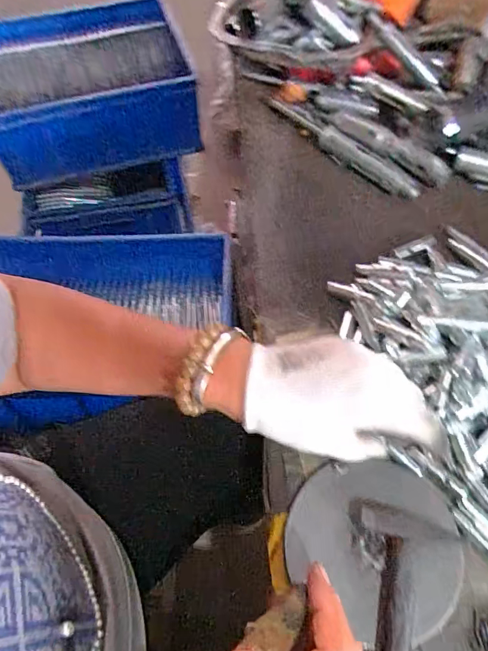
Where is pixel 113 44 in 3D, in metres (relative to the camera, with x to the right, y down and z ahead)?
(-0.234, -0.488, 0.911)

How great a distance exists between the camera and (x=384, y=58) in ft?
1.818

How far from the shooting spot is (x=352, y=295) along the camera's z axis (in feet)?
1.297

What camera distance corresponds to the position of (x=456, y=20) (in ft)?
1.823

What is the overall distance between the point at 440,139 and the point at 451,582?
1.471 feet

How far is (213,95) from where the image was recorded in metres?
1.275

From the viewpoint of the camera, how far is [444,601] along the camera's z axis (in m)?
0.262

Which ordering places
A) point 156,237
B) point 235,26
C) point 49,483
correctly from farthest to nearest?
point 156,237, point 235,26, point 49,483

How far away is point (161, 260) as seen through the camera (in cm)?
75.1

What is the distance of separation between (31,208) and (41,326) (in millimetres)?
655

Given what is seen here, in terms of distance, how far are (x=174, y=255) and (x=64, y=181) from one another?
35.4 cm

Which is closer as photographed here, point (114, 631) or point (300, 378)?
point (300, 378)

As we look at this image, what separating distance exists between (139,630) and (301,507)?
0.223 metres

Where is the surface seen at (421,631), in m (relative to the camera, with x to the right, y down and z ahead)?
(0.119, 0.206, 0.249)

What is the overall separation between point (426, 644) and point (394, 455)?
0.131 metres

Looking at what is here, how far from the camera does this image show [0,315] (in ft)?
1.063

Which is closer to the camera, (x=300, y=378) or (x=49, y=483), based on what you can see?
(x=300, y=378)

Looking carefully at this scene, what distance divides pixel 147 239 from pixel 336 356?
0.513m

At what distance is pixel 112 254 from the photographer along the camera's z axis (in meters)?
0.750

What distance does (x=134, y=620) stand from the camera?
0.364 metres

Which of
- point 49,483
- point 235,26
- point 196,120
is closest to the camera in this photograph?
point 49,483

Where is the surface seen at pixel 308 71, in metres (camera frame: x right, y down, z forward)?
(0.077, -0.277, 0.560)

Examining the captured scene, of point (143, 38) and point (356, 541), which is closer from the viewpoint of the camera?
point (356, 541)
